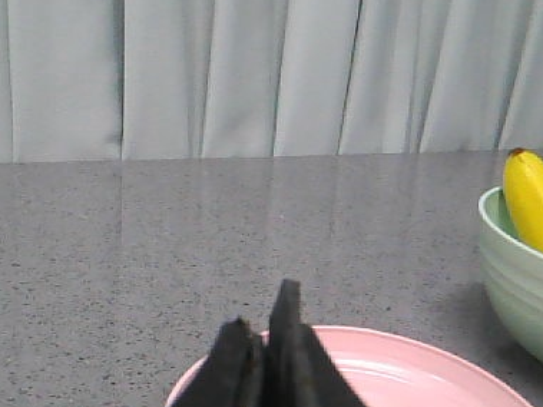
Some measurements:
How far back from the lens is the spot at pixel (516,53), in inches?
38.4 in

I want to know how far the spot at pixel (255,92) is from the camera. Use inches.
33.9 in

Which is farther away in this picture, the spot at pixel (489,370) or the spot at pixel (386,66)?
the spot at pixel (386,66)

I need the actual distance from the spot at pixel (516,53) to the spot at pixel (386,66), not the on-screen one. Use inches.
8.0 in

Where along the depth axis is the spot at pixel (191,211), counting from the camera, in inches?
26.7 in

Say whether the spot at pixel (53,331) sits closer to the lens than the spot at pixel (353,33) does.
yes

Checking: how far is the spot at pixel (191,211) from the spot at pixel (489,370), in inches?
13.0 in

